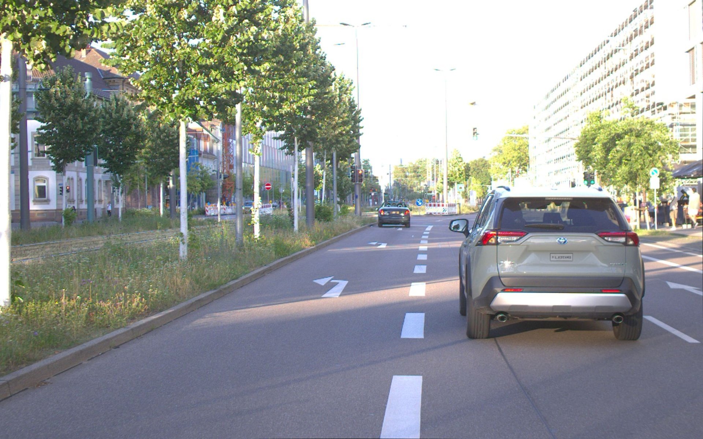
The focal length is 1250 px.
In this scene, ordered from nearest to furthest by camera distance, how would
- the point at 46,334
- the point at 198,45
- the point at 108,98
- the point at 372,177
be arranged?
the point at 46,334 < the point at 198,45 < the point at 108,98 < the point at 372,177

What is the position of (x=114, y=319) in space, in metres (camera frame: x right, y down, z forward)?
(-2.60, 1.15, 13.86)

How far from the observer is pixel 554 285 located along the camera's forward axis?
12.0 meters

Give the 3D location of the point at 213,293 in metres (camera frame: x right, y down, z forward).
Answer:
(-1.97, 1.13, 18.24)

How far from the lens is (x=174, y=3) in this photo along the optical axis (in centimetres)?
2221

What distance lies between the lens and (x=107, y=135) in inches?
2132

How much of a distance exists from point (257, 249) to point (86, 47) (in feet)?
47.3

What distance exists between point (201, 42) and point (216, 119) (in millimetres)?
1438

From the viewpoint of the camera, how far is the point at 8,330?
35.1 ft

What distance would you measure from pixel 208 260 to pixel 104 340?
1069 centimetres

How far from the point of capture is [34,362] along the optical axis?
34.8 feet

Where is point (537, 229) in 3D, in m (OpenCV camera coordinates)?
(1.82, 0.14, 12.13)

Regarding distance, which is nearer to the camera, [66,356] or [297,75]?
[66,356]

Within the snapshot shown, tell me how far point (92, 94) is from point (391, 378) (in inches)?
1779

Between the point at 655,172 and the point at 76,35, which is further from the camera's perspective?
the point at 655,172

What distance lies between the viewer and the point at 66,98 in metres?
53.1

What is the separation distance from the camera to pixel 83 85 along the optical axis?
54.0 metres

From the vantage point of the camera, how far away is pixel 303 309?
16997 mm

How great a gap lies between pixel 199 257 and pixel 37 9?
10406 mm

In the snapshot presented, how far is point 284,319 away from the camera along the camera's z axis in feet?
51.6

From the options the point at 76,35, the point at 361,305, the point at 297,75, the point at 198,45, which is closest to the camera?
the point at 76,35

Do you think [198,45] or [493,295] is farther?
[198,45]

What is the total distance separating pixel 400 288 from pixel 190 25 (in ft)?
20.0
